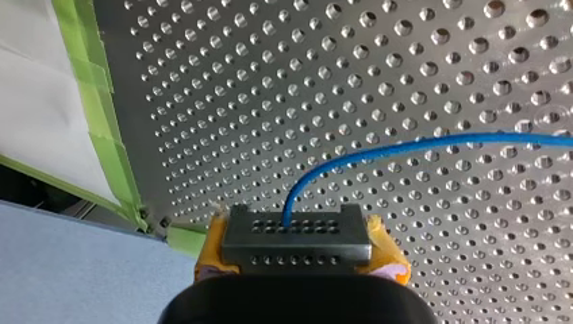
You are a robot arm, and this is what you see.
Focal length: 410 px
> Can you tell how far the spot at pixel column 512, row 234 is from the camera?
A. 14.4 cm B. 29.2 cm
B
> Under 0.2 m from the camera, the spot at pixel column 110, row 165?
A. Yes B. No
B
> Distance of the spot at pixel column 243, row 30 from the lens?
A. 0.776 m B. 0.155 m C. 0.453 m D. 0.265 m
D
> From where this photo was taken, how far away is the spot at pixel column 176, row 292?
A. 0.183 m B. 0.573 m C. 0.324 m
B
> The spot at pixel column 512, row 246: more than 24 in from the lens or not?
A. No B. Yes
A
